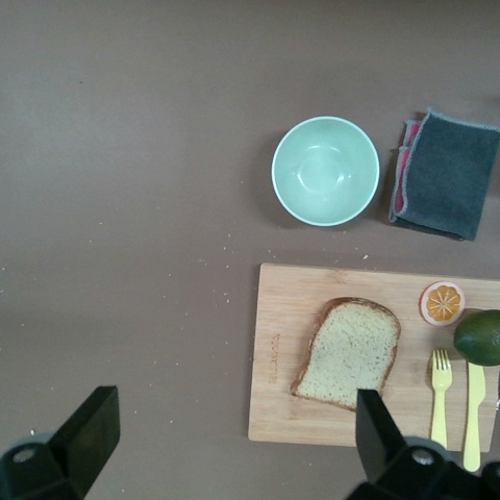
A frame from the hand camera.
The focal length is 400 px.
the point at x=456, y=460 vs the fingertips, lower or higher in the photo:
lower
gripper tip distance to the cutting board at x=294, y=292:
34.4 cm
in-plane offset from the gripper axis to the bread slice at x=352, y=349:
12.0 cm right / 10.3 cm down
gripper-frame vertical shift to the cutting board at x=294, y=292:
3.0 cm down
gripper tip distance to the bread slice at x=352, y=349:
36.9 cm
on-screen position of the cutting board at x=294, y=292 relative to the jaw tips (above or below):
above
